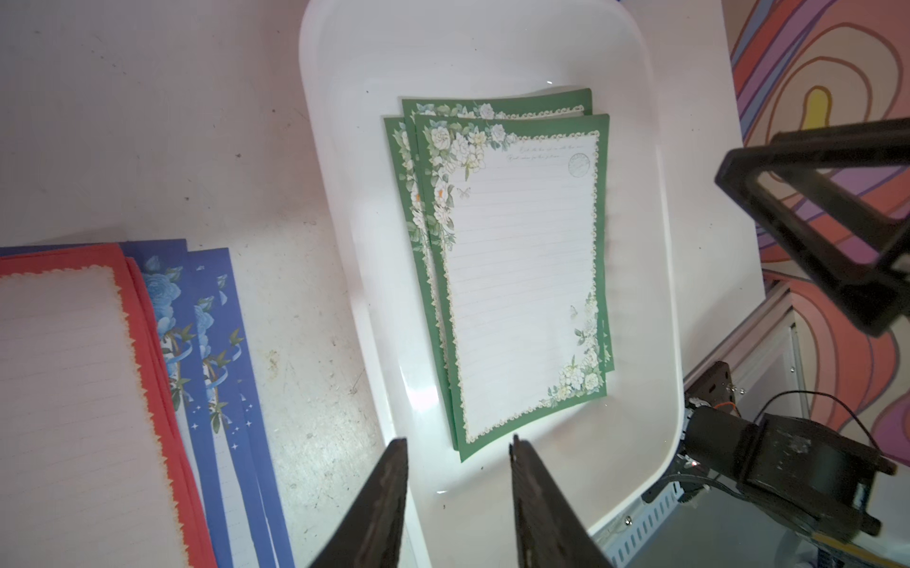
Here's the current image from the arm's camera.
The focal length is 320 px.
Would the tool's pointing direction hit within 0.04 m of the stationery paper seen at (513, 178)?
no
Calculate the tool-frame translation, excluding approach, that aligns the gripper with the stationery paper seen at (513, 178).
right by 0.049 m, up by 0.037 m
